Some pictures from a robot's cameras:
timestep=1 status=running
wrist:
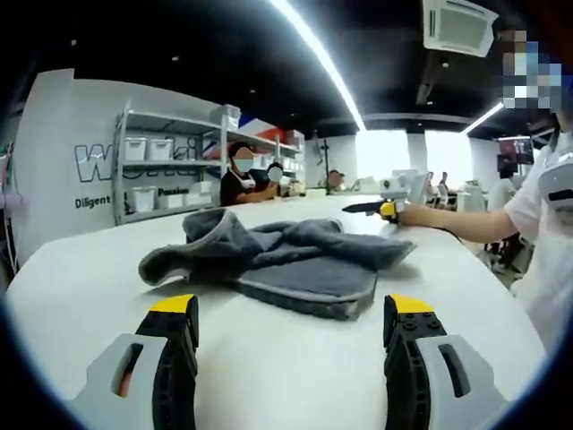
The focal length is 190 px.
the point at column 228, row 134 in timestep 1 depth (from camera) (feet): 9
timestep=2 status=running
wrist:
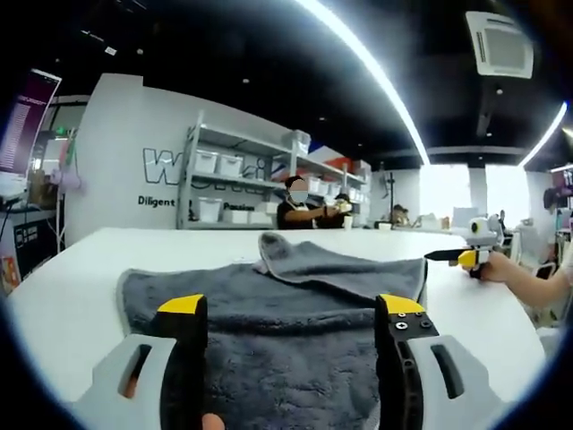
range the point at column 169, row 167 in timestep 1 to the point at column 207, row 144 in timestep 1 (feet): 3
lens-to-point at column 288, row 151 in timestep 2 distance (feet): 9
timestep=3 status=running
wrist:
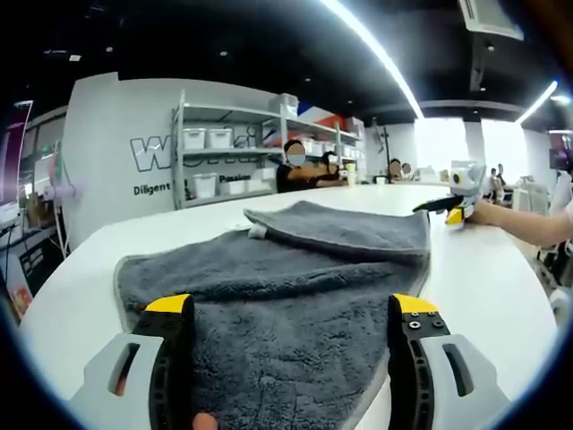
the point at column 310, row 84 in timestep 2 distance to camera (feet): 8
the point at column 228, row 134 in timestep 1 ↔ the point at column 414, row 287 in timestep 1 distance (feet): 11
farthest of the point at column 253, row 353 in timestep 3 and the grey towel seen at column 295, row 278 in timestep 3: grey towel seen at column 295, row 278 in timestep 3
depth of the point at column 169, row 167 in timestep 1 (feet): 8
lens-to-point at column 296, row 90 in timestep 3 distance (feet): 11
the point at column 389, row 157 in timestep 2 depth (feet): 16
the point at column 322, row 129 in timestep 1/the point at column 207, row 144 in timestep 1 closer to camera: point at column 207, row 144 in timestep 1
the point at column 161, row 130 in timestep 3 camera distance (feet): 7
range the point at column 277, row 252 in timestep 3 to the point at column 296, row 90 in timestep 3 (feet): 13
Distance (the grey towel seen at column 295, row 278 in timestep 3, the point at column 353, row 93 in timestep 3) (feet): 16
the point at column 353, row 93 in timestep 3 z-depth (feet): 12
